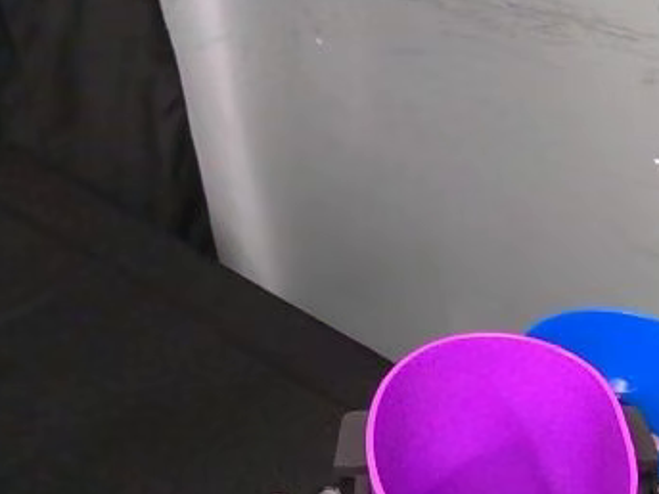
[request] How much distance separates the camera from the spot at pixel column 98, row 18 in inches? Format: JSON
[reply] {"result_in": 34.2}
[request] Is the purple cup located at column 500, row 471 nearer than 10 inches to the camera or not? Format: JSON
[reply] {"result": true}
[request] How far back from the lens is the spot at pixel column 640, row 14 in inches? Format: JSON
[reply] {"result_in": 21.9}
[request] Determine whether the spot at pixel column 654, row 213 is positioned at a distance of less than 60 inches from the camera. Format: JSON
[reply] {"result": true}
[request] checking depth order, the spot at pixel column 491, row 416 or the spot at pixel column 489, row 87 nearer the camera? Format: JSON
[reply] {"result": "spot at pixel column 491, row 416"}
